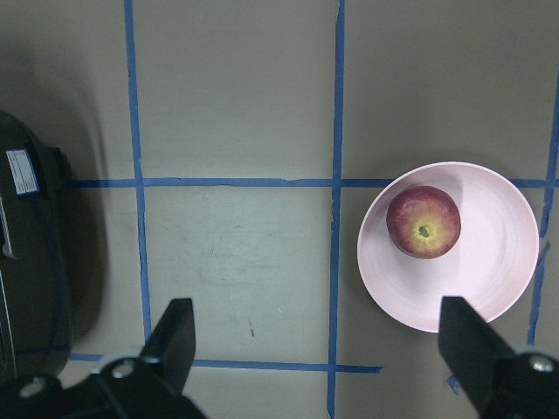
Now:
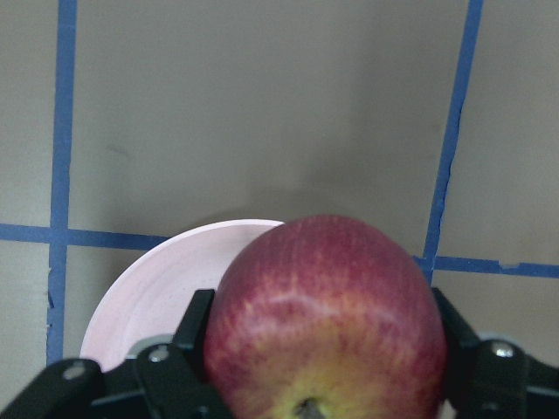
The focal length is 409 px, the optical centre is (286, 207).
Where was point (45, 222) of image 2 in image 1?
[330, 175]
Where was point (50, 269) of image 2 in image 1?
[332, 200]
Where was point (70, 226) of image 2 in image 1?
[342, 177]
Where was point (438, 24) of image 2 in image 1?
[546, 37]
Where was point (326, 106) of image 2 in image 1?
[479, 95]
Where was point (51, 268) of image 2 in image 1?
[333, 200]
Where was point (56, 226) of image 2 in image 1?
[335, 177]
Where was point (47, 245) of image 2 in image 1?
[331, 188]
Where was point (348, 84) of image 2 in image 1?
[492, 80]
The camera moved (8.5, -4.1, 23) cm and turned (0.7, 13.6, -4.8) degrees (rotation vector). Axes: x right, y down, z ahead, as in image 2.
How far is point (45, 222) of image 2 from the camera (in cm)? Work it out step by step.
In image 1: (330, 175)
Lens distortion: small
With the camera's turn undone = (330, 175) rotated by (-0.7, -13.6, 4.8) degrees = (235, 180)
Parallax in x = 235 - 45 = 190 px
Pixels from centre = 235 - 286 = -51 px
Depth = (focal length · move right - pixels from centre · move ahead) / parallax = (409 · 8.5 - (-51) · 23) / 190 = (3476.5 - (-1173)) / 190 = 4649.5 / 190 = 24.5 cm
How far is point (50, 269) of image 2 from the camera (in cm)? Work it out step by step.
In image 1: (332, 200)
Lens distortion: small
With the camera's turn undone = (332, 200) rotated by (-0.7, -13.6, 4.8) degrees = (235, 205)
Parallax in x = 235 - 50 = 185 px
Pixels from centre = 235 - 286 = -51 px
Depth = (focal length · move right - pixels from centre · move ahead) / parallax = (409 · 8.5 - (-51) · 23) / 185 = (3476.5 - (-1173)) / 185 = 4649.5 / 185 = 25.1 cm
